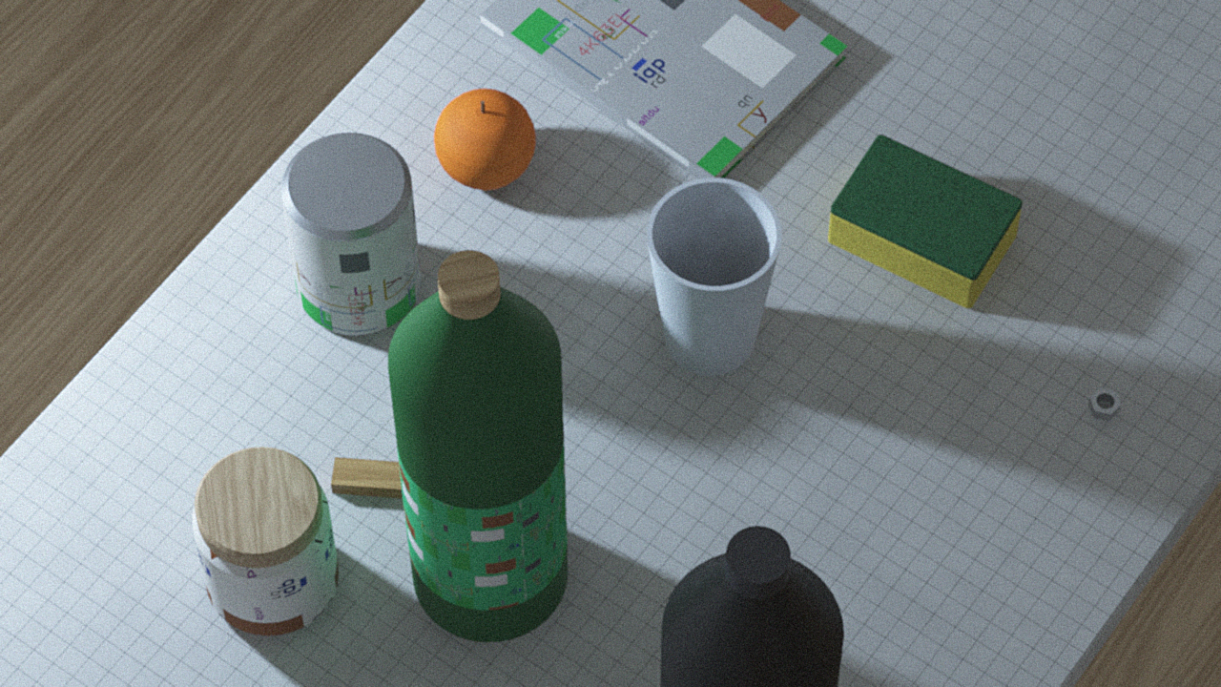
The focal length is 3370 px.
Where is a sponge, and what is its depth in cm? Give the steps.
Pixel: (924, 220)
Edge pixels: (846, 183), (1001, 257)
Apparent size = √((1001 - 846)² + (257 - 183)²) = 172 px
True size ≈ 10.2 cm
Depth = focal length · true size / apparent size = 3370 · 10.2 / 172 = 199.8 cm
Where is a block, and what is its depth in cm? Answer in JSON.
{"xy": [366, 477], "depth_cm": 192.1}
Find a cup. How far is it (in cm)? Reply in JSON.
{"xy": [713, 253], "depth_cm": 195.6}
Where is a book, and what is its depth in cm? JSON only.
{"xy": [677, 67], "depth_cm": 206.8}
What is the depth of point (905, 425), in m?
1.951
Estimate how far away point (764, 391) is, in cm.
196.3
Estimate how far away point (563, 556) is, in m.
1.857
